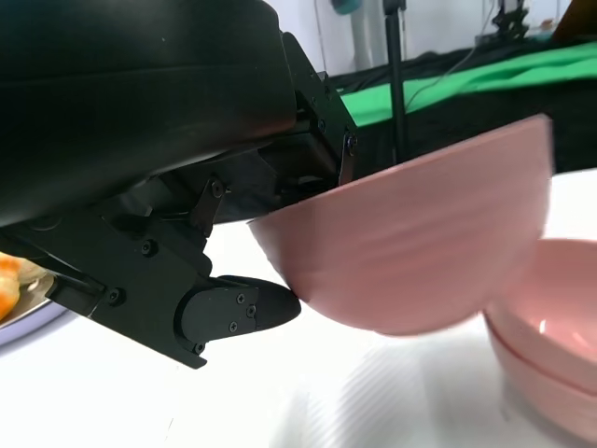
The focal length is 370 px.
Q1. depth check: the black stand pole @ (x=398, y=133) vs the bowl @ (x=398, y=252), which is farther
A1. Looks like the black stand pole.

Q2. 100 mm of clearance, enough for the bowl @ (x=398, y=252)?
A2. yes

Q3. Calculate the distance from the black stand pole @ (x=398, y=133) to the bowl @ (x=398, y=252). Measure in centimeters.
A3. They're about 69 cm apart.

